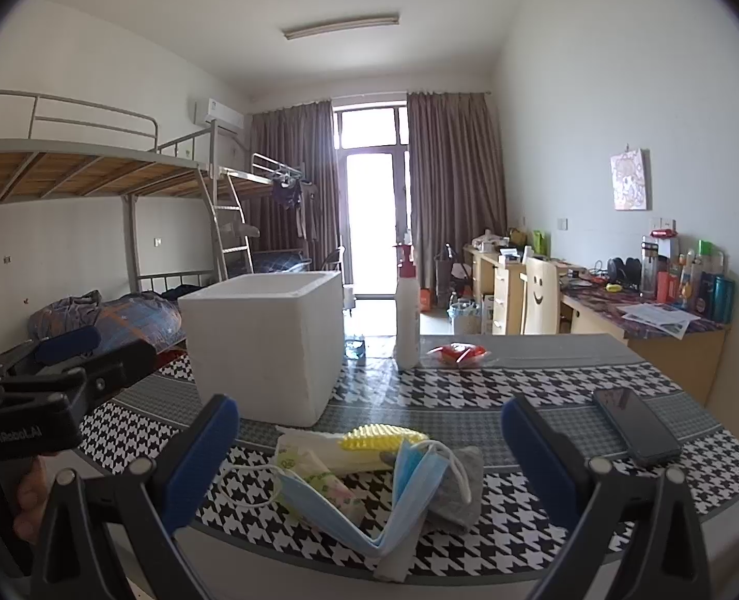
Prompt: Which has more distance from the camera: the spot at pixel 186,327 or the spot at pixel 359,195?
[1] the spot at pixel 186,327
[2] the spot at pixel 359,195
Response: 2

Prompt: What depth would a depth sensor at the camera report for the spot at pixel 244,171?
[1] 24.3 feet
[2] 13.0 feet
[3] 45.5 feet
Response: 2

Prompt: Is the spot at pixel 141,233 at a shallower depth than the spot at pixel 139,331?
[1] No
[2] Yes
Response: 1

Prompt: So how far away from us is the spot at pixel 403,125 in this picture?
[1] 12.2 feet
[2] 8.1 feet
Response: 1

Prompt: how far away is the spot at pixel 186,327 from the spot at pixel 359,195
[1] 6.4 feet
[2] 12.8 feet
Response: 2

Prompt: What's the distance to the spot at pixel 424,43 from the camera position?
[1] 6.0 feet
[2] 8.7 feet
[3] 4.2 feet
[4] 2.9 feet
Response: 2

